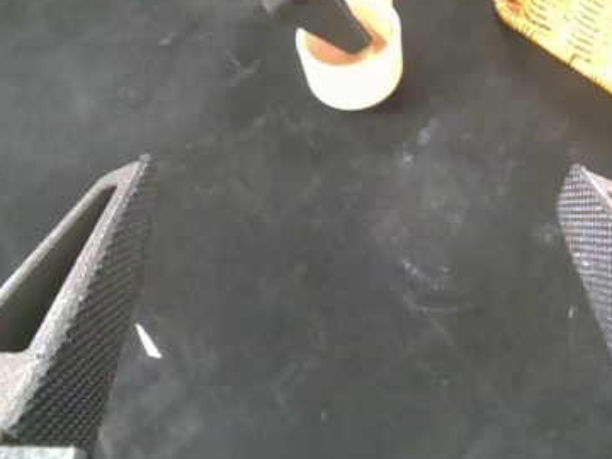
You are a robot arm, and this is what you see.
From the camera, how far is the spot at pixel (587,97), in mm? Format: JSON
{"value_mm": 286}
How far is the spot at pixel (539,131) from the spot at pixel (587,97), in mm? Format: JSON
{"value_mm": 33}
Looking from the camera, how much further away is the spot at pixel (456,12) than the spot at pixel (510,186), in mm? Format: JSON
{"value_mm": 49}
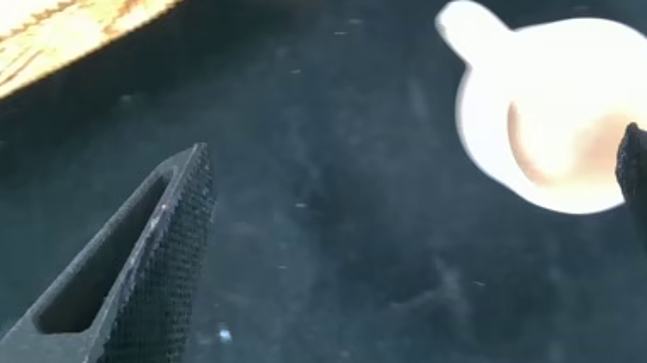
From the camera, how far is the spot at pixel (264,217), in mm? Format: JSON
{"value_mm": 188}
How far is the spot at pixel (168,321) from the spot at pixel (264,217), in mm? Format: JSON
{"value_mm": 86}
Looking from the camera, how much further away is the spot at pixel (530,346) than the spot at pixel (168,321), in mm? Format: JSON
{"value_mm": 98}
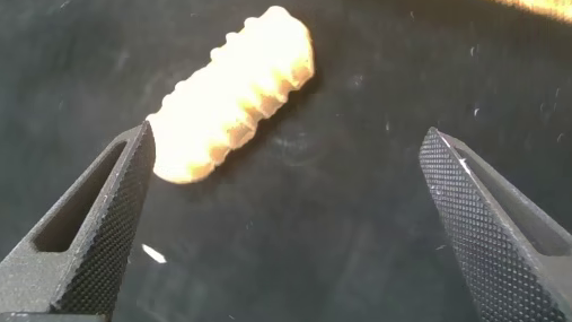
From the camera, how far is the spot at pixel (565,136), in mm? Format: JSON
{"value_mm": 230}
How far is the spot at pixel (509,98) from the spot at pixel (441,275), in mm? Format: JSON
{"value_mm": 119}
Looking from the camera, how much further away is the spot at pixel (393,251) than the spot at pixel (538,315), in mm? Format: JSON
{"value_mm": 172}
